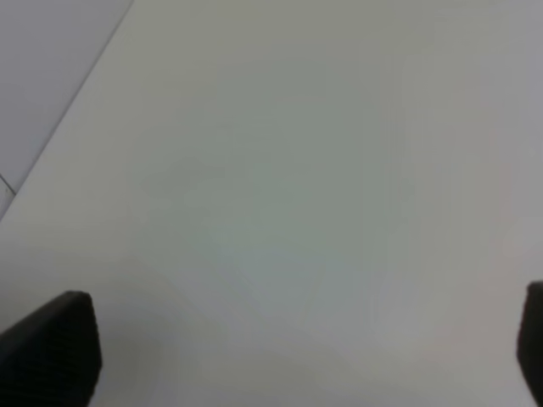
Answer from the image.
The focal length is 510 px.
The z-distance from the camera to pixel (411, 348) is 31.4 cm.
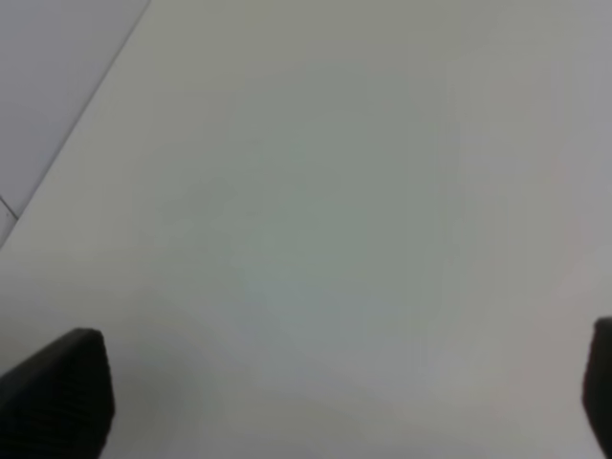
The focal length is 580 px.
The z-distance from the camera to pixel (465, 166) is 42.5 cm.
